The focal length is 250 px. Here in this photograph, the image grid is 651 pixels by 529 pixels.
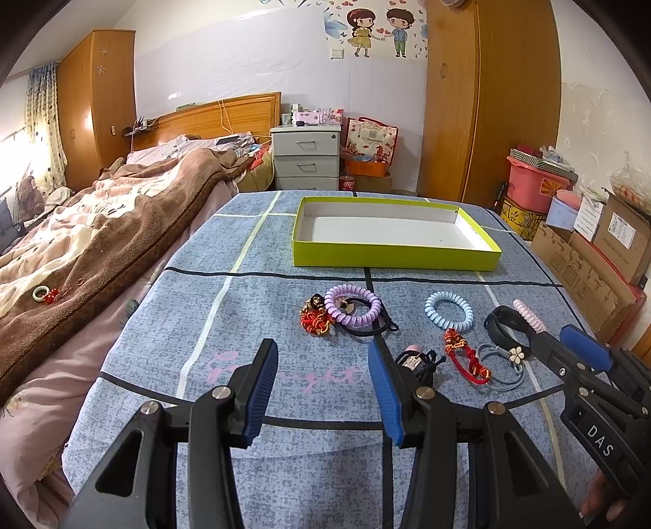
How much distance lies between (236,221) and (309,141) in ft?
3.560

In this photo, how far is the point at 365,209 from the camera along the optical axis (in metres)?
0.396

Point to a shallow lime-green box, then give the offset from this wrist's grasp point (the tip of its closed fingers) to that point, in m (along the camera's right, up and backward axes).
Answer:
[391,256], offset (0.080, 0.061, -0.149)

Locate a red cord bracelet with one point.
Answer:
(466, 358)

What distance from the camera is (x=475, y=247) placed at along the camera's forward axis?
0.336 meters

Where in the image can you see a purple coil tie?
[353, 305]

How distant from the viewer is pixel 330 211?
399mm

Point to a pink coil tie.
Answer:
(529, 315)

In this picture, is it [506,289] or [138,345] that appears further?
[506,289]

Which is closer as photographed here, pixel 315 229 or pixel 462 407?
pixel 462 407

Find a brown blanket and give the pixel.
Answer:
(102, 240)

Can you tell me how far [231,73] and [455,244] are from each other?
6.625 ft

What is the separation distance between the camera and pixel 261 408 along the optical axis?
0.261ft

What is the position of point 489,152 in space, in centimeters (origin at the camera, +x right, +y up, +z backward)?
(77.8, 58.9, -85.4)

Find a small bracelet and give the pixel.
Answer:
[43,294]

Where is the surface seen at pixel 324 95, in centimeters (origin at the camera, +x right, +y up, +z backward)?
(2.4, 132.0, -143.1)

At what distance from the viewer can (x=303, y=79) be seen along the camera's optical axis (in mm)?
1365

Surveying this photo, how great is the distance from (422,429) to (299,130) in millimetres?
1442

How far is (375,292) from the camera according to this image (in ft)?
0.841

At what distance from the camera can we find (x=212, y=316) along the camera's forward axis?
225 millimetres

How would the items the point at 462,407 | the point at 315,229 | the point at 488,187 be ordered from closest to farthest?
the point at 462,407 → the point at 315,229 → the point at 488,187

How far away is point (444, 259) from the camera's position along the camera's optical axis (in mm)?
279

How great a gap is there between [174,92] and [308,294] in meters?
2.309
